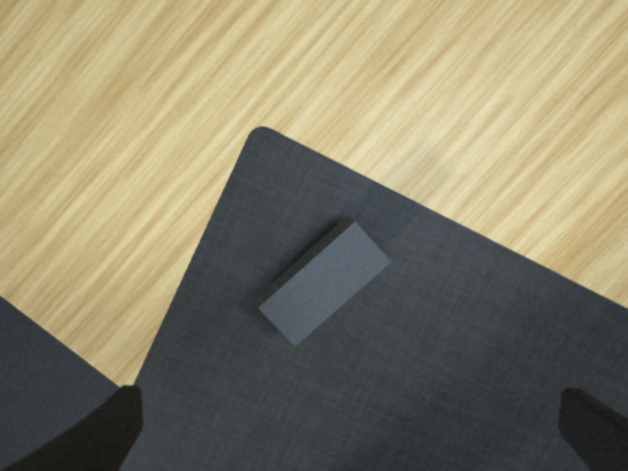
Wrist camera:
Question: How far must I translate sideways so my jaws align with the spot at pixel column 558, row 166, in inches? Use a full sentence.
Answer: With respect to the gripper tips, the lateral displacement of the spot at pixel column 558, row 166 is 6 in right.

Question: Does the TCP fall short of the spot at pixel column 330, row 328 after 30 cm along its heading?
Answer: no

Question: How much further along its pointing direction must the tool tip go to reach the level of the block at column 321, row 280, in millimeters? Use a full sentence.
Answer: The block at column 321, row 280 lies ahead of the gripper tips, along the gripper axis, by 160 mm.

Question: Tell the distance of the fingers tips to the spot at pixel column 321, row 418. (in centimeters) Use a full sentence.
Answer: The distance separating the spot at pixel column 321, row 418 from the fingertips is 23 cm.

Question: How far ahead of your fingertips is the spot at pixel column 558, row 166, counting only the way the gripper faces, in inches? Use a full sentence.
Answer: Moving straight along its axis, the tool tip reaches the level of the spot at pixel column 558, row 166 after 8 in.

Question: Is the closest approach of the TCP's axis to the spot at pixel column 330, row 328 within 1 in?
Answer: no

